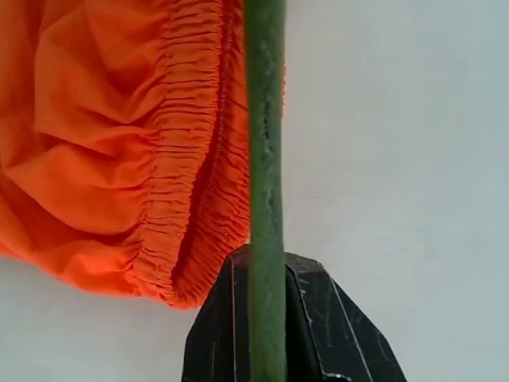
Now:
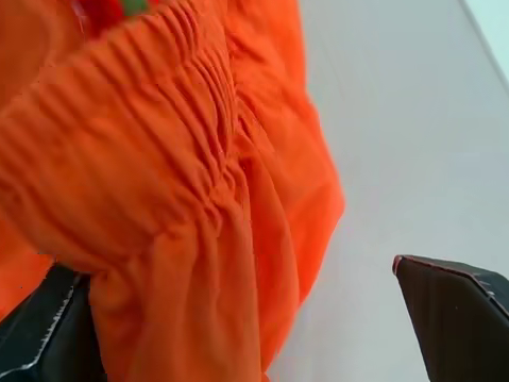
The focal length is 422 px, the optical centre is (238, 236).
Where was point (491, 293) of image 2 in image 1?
on the gripper
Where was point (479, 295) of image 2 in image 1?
on the gripper
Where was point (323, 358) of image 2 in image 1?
out of view
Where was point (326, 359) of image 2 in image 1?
out of view
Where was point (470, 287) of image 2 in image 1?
on the gripper
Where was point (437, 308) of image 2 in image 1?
on the gripper
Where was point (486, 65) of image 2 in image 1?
out of view
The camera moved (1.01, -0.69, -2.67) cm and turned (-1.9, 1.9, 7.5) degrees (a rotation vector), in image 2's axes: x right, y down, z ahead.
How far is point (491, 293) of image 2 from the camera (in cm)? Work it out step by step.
Same point in image 1: it moves with the camera, so can't triangulate
Depth: about 7.1 cm
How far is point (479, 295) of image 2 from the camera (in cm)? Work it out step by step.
Same point in image 1: it moves with the camera, so can't triangulate
Depth: about 7.2 cm
